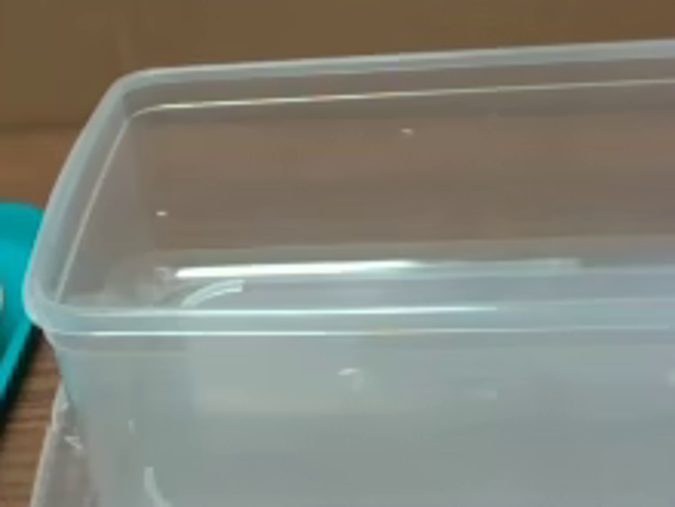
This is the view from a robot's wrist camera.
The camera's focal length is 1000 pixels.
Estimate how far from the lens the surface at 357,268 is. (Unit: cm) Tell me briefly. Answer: 45.8 cm or so.
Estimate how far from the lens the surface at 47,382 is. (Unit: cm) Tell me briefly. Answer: 40.4 cm or so.
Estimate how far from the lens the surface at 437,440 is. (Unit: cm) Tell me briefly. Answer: 29.3 cm or so.
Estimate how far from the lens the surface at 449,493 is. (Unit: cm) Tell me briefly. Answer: 30.3 cm or so.
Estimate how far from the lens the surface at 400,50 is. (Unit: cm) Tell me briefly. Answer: 60.4 cm or so.
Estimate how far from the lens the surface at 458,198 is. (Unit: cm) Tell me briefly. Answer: 44.6 cm or so.
